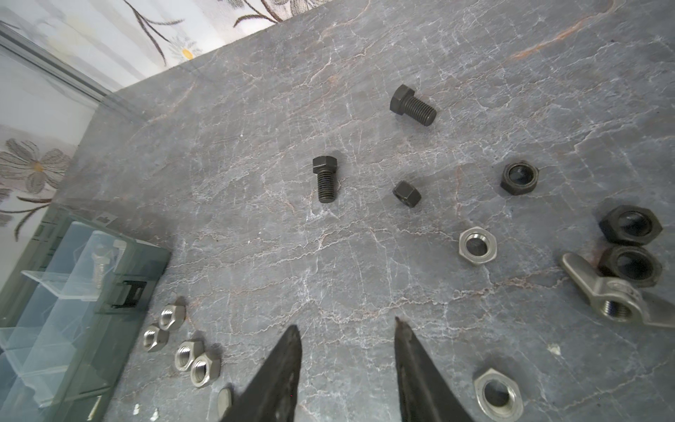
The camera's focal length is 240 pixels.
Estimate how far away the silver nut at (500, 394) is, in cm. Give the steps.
Physical size ≈ 2.4 cm
Opposite edges: (478, 402), (519, 389)
Size in pixels = √((519 − 478)² + (402 − 389)²) = 43 px
Depth = focal length × physical size / size in pixels = 240 × 2.4 / 43 = 13.4 cm
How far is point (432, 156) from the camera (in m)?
0.212
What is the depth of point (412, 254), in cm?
19.2
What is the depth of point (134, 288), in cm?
26.7
